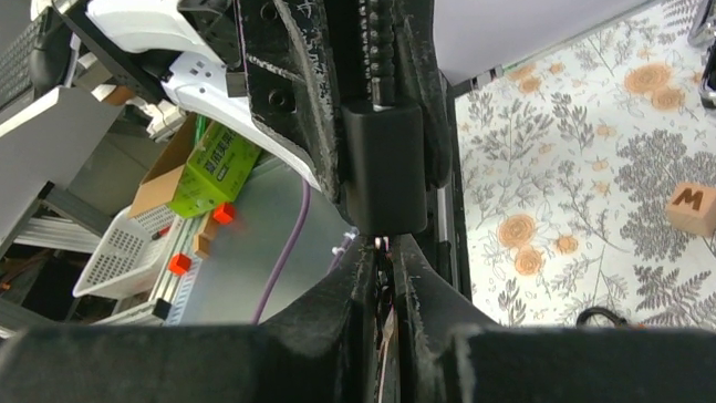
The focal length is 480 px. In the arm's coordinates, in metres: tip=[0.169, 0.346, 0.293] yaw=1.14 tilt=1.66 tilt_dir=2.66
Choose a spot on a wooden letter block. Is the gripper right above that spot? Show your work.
Wooden letter block: pixel (697, 202)
Going straight down, the gripper lands at: (384, 238)
Gap right in the picture ≈ 0.113 m
Gap up in the picture ≈ 0.160 m
Picture right, in the arm's axes = (cos(yaw), sin(yaw)) = (cos(1.14), sin(1.14)) = (0.418, 0.909)
Picture up, in the arm's axes = (-sin(yaw), cos(yaw)) = (-0.909, 0.418)
Move = gap right × picture right + gap up × picture up = 0.113 × (0.418, 0.909) + 0.160 × (-0.909, 0.418) = (-0.098, 0.170) m
New position = tip + move = (0.169, 0.346) + (-0.098, 0.170) = (0.071, 0.516) m
Length of the move = √((-0.098)² + 0.170²) = 0.196 m
Lined up (within 0.02 m)? 0.196 ≥ 0.02, so no
